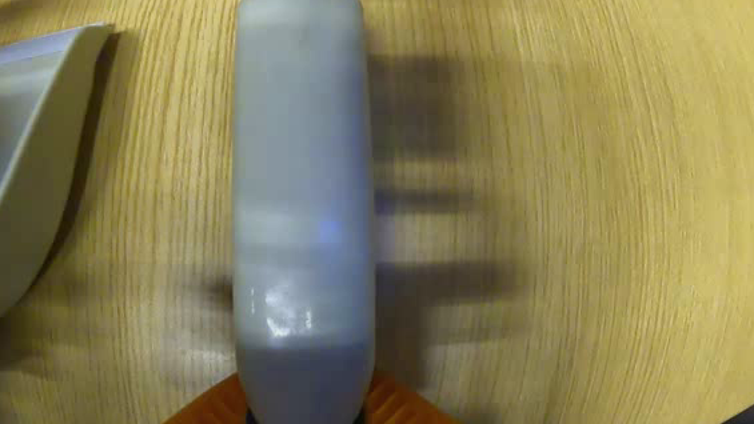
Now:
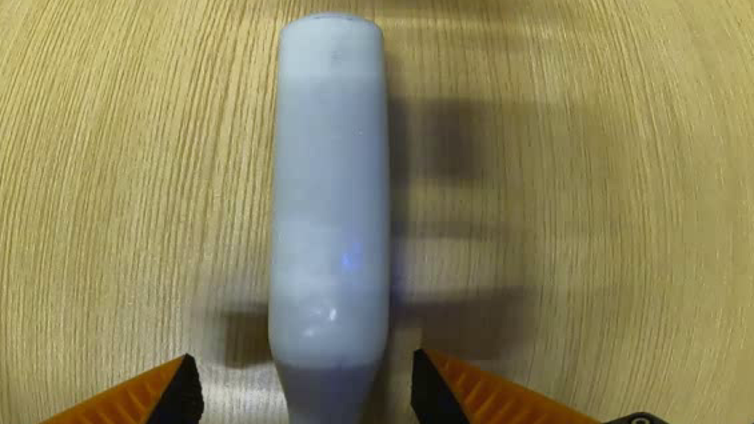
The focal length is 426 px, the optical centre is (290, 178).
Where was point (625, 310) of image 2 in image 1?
[624, 293]
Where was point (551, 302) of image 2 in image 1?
[548, 289]
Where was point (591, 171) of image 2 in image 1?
[584, 146]
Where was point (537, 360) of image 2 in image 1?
[534, 352]
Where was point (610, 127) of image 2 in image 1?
[601, 98]
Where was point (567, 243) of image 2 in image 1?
[562, 225]
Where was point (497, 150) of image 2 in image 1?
[482, 125]
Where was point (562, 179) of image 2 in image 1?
[554, 155]
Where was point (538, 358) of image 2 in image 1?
[536, 349]
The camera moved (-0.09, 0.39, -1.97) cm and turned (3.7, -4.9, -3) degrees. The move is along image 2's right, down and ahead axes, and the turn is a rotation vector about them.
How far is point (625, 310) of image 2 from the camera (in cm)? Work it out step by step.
Same point in image 1: (624, 293)
Lens distortion: too large to triangulate
Depth by eye ≈ 12.7 cm
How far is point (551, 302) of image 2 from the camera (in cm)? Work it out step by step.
Same point in image 1: (548, 289)
Lens distortion: too large to triangulate
Depth by eye ≈ 13.6 cm
